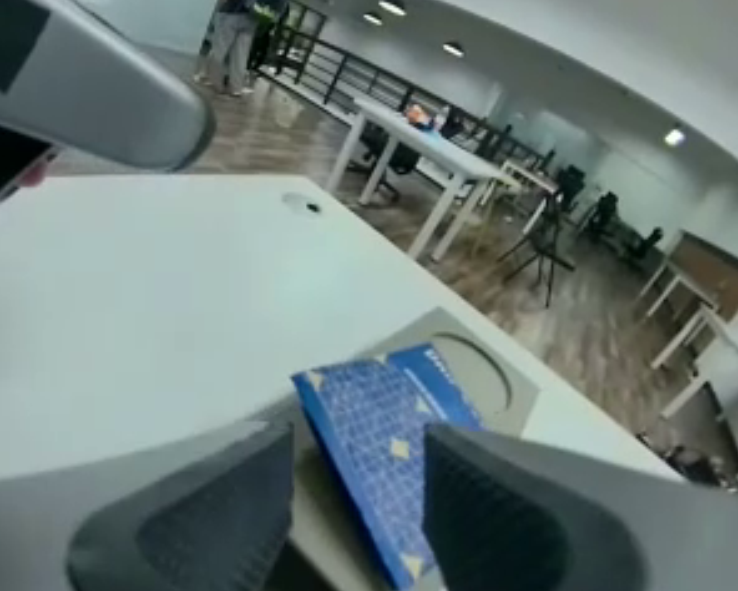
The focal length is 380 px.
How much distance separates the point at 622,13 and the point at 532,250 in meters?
2.68

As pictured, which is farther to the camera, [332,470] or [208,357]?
[208,357]

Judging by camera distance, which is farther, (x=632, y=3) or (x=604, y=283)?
(x=604, y=283)

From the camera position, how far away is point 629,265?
5224 millimetres

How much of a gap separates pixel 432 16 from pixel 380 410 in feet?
19.15

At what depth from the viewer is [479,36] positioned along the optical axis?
430.5cm

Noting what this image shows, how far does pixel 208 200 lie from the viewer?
1.405ft

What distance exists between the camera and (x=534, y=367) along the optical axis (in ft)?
1.55

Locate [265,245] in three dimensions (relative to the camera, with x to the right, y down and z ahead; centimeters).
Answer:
(-11.7, -5.5, 41.4)

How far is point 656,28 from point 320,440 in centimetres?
462.7

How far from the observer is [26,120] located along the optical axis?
0.184 feet

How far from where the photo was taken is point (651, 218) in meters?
4.78

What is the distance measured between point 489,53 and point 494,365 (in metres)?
5.50

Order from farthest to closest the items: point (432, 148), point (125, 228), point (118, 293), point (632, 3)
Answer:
point (632, 3) → point (432, 148) → point (125, 228) → point (118, 293)

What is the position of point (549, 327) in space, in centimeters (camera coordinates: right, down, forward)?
(127.1, 24.9, 254.5)

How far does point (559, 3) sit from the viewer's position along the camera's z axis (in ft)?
9.92

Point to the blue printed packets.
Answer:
(375, 455)

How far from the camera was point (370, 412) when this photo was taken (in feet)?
0.58
